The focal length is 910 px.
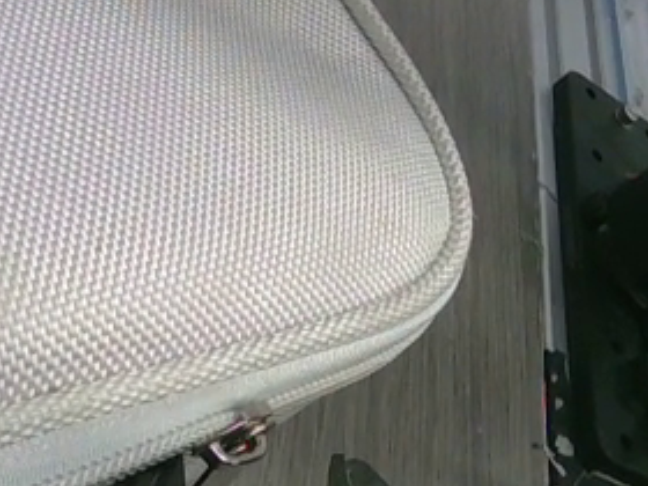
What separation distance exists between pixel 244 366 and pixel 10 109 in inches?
1.94

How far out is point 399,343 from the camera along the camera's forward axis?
15.8 centimetres

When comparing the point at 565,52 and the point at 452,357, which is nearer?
the point at 452,357

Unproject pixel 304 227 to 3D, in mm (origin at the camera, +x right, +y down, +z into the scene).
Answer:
(-3, -2, 150)

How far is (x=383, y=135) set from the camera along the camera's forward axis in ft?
0.582

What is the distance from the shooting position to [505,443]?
29.6 centimetres

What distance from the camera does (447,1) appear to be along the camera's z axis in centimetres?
42.2

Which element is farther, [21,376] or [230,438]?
[230,438]

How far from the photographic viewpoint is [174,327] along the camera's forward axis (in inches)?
4.92

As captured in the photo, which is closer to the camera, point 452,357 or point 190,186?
point 190,186

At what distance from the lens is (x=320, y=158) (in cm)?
16.2

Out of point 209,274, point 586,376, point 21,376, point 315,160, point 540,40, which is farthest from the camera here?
point 540,40

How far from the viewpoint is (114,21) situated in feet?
0.502

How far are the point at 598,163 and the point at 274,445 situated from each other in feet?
0.752

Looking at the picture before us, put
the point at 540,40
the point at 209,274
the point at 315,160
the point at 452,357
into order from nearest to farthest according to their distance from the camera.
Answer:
the point at 209,274 < the point at 315,160 < the point at 452,357 < the point at 540,40

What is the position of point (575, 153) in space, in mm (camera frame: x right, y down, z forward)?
(106, -37, 399)

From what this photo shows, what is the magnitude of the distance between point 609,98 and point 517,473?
0.222 meters

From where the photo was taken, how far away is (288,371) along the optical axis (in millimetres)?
136

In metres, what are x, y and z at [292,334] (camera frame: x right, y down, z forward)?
(-0.005, 0.014, 0.137)

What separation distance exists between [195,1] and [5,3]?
3.9cm

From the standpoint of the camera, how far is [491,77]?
411mm

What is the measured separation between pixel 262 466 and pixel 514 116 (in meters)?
0.227

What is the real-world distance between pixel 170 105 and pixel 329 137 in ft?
0.104
